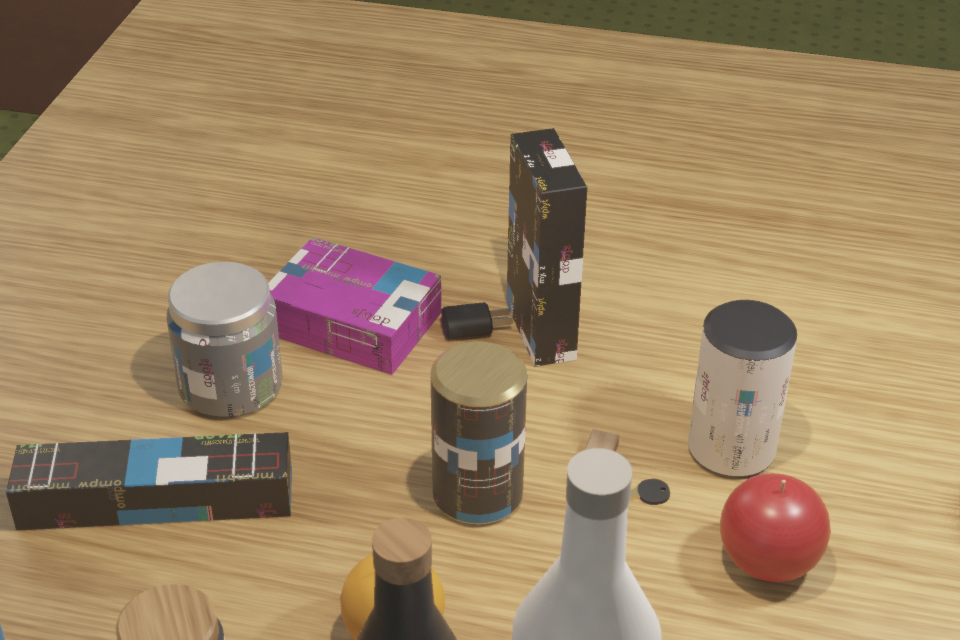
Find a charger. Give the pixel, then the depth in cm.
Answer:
(471, 320), 122.5 cm

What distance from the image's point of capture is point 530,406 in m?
1.173

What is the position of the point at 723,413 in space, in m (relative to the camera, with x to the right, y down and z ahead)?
(0.174, 0.067, 1.075)

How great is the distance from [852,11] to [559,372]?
7.713 ft

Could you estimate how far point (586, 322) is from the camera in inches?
49.36

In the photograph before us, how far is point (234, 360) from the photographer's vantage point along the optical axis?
3.675ft

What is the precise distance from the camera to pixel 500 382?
1.011m

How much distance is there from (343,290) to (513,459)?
250 millimetres

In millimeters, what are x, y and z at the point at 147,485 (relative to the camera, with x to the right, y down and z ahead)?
(-232, 116, 1049)

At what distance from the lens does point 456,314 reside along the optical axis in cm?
123.0

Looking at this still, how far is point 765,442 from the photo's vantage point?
1093 mm

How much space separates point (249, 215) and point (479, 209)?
0.210 meters

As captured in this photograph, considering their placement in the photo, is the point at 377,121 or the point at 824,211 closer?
the point at 824,211

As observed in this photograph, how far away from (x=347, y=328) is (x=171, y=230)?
0.251 m

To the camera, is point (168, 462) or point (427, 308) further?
point (427, 308)

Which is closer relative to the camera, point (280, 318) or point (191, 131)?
point (280, 318)

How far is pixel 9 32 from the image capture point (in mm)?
2841

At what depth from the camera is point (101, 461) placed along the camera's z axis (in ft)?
3.497
